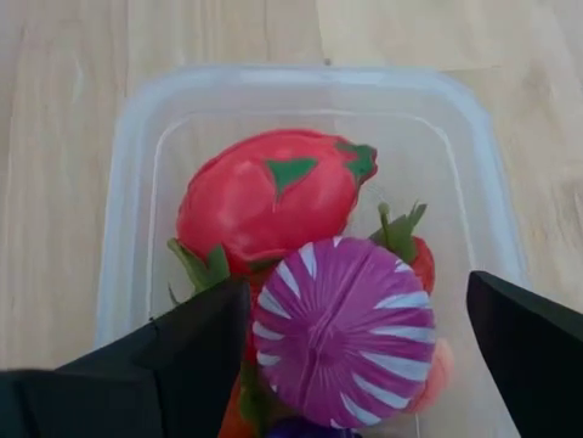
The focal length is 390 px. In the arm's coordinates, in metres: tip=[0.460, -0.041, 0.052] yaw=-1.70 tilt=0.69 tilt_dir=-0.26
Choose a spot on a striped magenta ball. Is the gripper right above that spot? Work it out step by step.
Striped magenta ball: pixel (344, 316)
Spot straight below the gripper: (357, 288)
Error right in the picture ≈ -0.004 m
Error up in the picture ≈ -0.008 m
Picture right, in the arm's axes = (cos(yaw), sin(yaw)) = (cos(-1.70), sin(-1.70)) = (-0.129, -0.992)
Picture up, in the arm's axes = (-sin(yaw), cos(yaw)) = (0.992, -0.129)
Move = error right · picture right + error up · picture up = -0.004 · (-0.129, -0.992) + (-0.008) · (0.992, -0.129) = (-0.007, 0.005) m
Target = tip + move = (0.460, -0.041) + (-0.007, 0.005) = (0.453, -0.036) m
Length of the move = √((-0.007)² + 0.005²) = 0.009 m
Lined up (within 0.02 m)? 0.009 < 0.02, so yes
